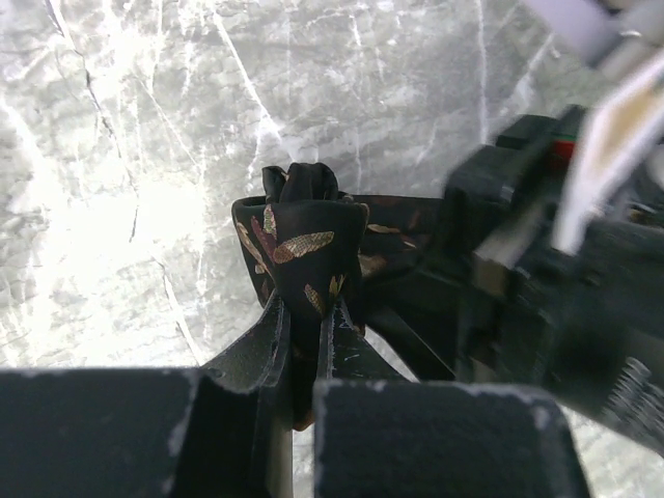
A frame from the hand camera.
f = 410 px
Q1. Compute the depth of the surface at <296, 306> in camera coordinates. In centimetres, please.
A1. Approximately 12.1 cm.

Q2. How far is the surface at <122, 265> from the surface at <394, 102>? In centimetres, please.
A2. 17.1 cm

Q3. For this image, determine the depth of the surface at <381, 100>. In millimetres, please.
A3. It's roughly 226 mm from the lens.

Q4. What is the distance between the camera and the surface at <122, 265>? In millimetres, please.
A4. The surface at <122, 265> sits about 210 mm away.

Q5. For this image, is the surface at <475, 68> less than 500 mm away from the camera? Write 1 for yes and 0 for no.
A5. 1

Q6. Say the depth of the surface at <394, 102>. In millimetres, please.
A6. Somewhere near 227 mm.

